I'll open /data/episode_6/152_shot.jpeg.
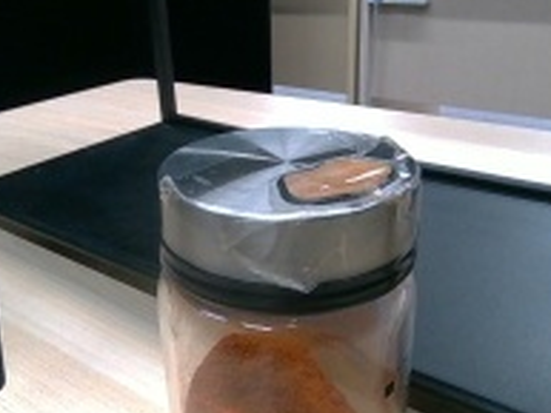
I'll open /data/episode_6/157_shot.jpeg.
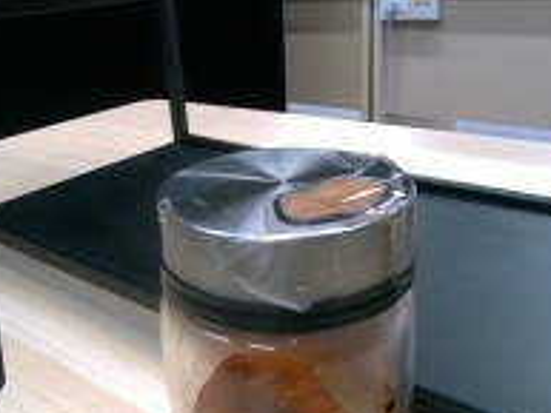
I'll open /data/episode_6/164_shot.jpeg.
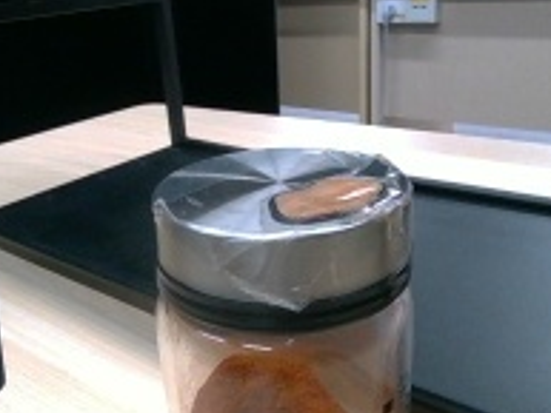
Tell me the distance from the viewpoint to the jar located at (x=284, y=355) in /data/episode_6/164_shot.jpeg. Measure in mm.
139 mm

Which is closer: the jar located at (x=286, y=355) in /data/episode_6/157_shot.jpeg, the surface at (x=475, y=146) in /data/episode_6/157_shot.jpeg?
the jar located at (x=286, y=355) in /data/episode_6/157_shot.jpeg

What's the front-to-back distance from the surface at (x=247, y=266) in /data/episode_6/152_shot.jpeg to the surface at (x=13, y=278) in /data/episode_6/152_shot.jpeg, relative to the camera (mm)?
199 mm

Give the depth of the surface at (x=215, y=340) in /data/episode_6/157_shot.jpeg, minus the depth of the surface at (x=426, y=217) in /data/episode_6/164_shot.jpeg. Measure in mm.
-248 mm

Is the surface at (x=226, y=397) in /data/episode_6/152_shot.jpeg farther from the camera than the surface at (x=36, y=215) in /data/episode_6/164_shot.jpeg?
no

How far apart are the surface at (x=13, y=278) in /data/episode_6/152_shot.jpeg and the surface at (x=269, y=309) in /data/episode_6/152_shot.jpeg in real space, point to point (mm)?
244 mm

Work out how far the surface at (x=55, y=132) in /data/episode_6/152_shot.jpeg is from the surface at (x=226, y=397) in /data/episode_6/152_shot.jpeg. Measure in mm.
493 mm

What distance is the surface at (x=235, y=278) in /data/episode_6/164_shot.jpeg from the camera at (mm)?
134 mm

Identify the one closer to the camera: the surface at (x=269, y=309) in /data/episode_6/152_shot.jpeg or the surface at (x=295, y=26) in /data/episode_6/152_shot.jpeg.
the surface at (x=269, y=309) in /data/episode_6/152_shot.jpeg

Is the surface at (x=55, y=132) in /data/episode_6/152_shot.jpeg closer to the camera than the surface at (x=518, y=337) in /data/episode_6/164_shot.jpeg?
no

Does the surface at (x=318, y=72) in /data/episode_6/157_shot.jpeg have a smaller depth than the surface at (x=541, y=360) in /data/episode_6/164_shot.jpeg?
no

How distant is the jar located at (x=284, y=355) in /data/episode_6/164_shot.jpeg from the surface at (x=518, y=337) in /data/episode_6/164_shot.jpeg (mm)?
167 mm

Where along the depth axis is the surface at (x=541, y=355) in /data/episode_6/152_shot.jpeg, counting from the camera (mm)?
251 mm

